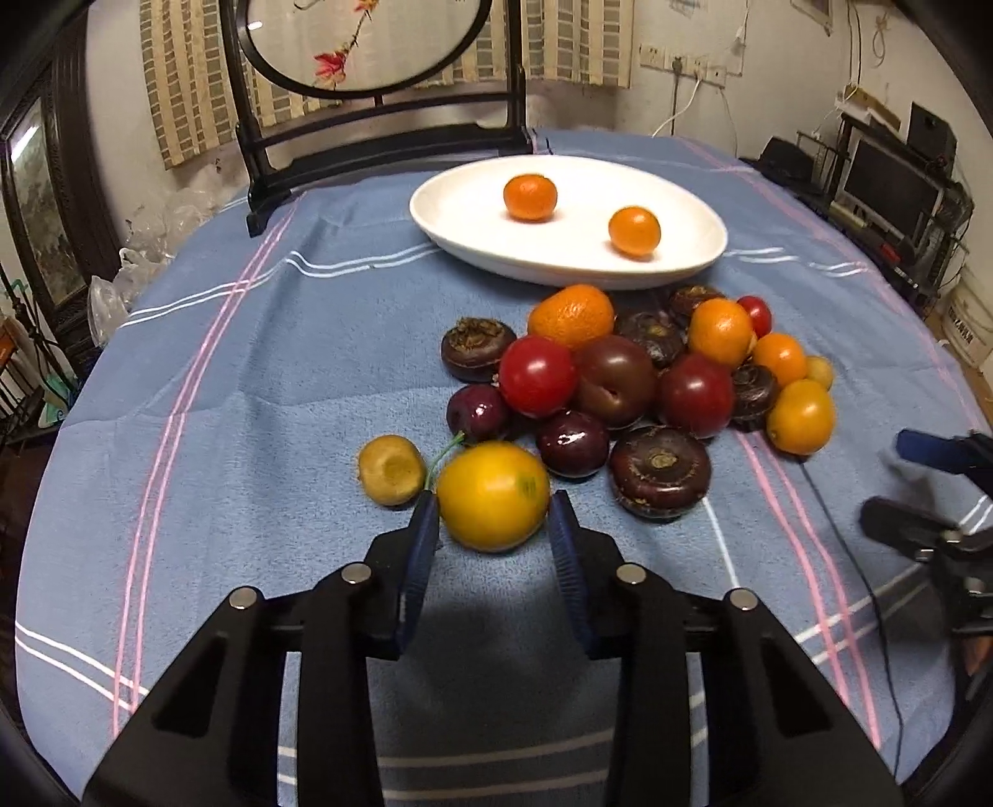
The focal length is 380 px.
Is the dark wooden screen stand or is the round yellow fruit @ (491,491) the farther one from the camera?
That would be the dark wooden screen stand.

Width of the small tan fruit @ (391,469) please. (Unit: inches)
I'd put it at 1.0 inches.

